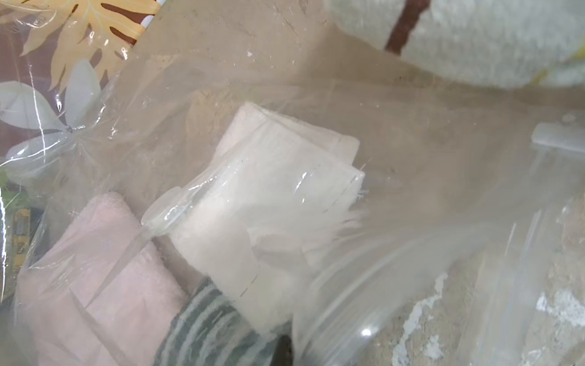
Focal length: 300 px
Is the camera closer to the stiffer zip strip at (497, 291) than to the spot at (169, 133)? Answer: Yes
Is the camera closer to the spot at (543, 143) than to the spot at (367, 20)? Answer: No
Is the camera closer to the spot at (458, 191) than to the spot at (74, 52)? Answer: Yes
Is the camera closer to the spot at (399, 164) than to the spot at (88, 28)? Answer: Yes
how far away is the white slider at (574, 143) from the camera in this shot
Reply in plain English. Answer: 8.2 inches, roughly.
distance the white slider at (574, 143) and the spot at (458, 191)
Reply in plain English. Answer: Close to 3.2 inches.
